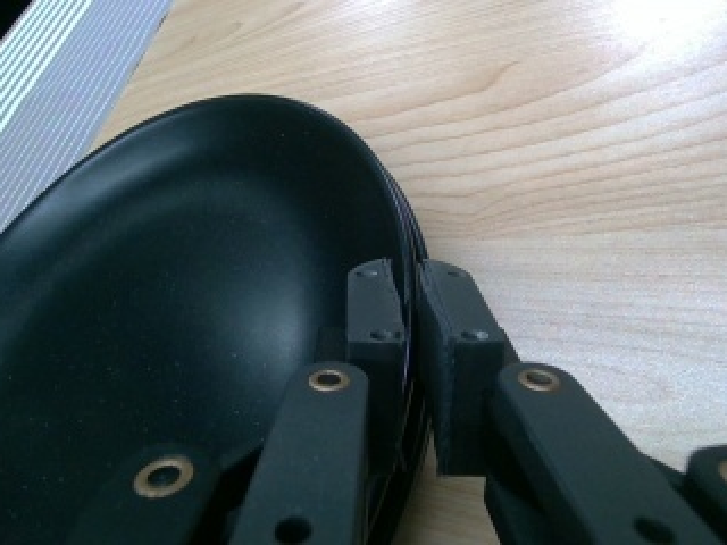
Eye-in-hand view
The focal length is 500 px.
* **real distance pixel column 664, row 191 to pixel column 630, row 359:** 6 cm
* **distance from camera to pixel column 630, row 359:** 13 cm
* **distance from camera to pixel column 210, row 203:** 20 cm
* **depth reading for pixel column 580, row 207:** 16 cm
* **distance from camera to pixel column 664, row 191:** 15 cm
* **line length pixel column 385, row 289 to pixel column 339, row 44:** 21 cm
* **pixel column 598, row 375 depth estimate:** 13 cm
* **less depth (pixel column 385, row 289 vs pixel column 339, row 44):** pixel column 385, row 289
